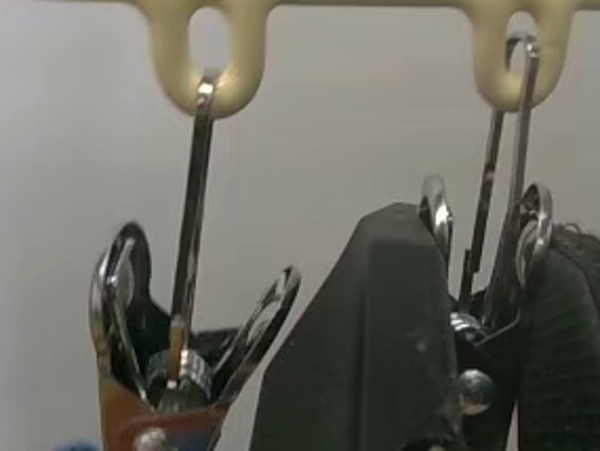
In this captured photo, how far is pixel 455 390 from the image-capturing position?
0.222 ft

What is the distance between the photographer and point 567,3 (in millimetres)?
105

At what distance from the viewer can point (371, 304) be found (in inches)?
3.01

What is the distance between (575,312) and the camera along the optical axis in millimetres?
77

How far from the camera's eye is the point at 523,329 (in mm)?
94

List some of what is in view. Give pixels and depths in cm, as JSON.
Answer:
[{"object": "metal clip", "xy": [489, 323], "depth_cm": 10.1}]
